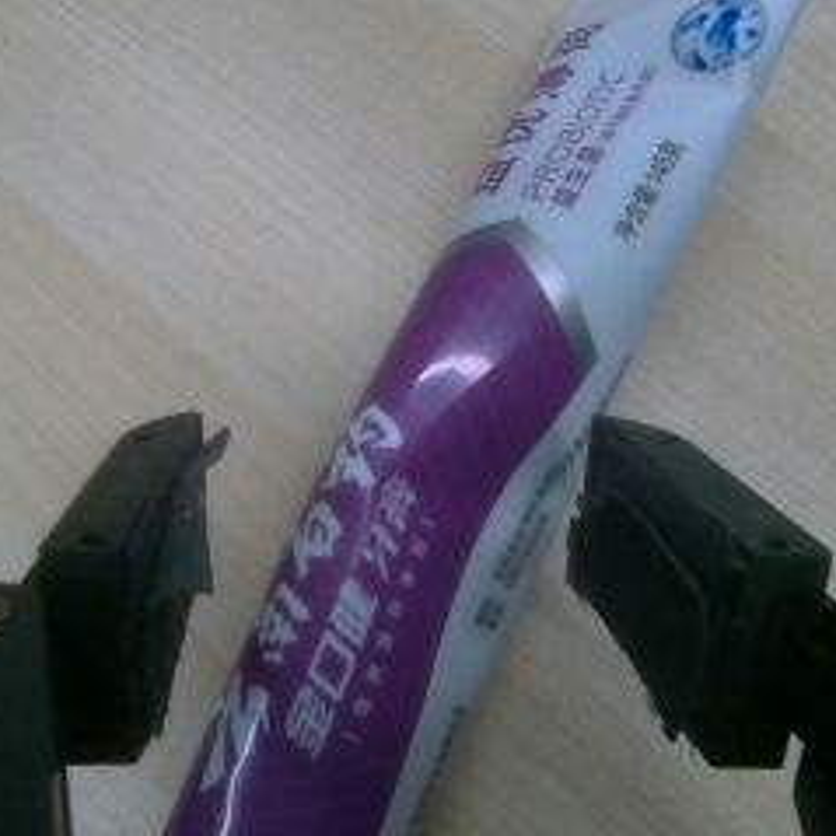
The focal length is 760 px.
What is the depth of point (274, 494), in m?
0.131
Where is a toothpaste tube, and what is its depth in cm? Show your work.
Pixel: (452, 477)
Endpoints: (381, 364), (580, 459)
Size in the image = √((580 − 381)² + (459 − 364)²) = 221 px
Actual size ≈ 3.2 cm
Depth = focal length × actual size / size in the image = 760 × 3.2 / 221 = 11.0 cm
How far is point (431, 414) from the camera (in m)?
0.103
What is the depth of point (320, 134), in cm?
14.1
